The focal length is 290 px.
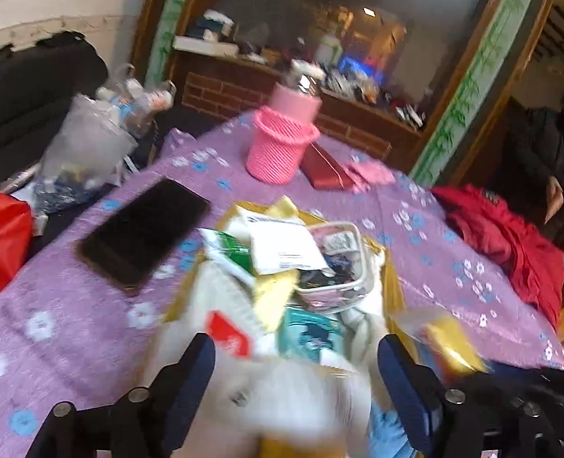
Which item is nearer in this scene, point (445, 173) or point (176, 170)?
point (176, 170)

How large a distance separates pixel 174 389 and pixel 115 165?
0.865 m

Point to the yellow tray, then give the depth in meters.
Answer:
[394,276], 0.284 meters

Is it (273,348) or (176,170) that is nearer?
(273,348)

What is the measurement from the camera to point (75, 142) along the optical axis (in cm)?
62.4

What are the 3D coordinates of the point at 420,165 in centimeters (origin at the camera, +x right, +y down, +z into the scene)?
(70.0, -34.1, 132.7)

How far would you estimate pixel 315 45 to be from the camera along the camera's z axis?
1150 mm

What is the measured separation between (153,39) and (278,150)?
1367 millimetres

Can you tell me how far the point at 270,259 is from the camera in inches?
8.62

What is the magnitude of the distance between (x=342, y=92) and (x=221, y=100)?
52.8 cm

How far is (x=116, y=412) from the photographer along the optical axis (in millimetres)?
60

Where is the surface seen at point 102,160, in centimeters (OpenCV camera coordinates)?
(-52.4, -21.5, 71.0)

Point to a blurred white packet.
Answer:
(301, 402)

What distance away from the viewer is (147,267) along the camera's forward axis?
0.229m

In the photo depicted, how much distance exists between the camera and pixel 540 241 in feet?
1.764

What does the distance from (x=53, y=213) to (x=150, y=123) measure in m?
0.522

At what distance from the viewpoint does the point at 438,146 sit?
4.105 feet

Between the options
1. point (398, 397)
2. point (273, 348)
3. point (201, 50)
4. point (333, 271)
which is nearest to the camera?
point (398, 397)

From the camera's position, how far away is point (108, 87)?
903 millimetres
